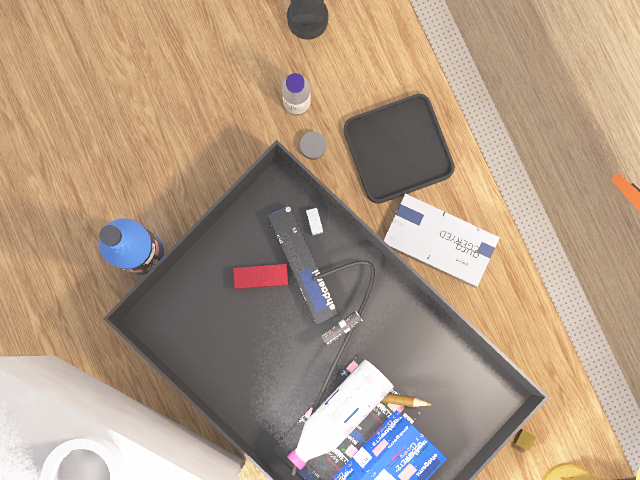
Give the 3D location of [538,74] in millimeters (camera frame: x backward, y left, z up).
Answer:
(-2356, -452, 343)

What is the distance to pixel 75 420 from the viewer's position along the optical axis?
1.495 m

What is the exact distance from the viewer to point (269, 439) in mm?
1912

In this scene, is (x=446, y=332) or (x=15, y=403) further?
(x=446, y=332)

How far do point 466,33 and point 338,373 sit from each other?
3.878 ft

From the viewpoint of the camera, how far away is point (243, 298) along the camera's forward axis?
1934 millimetres

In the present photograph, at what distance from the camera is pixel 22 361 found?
5.479ft

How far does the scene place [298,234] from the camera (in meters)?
1.908

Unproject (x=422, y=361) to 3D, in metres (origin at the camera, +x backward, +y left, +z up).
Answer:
(-1.924, -0.173, -0.206)

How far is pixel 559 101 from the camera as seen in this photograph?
2.297m

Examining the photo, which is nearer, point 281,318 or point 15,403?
point 15,403

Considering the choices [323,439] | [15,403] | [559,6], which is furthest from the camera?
[559,6]

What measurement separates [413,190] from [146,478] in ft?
2.335

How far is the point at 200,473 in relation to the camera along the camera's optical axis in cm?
153.2

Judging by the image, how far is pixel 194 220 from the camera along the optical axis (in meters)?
1.950

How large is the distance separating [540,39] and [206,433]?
3.305 feet

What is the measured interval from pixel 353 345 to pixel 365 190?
26.5cm
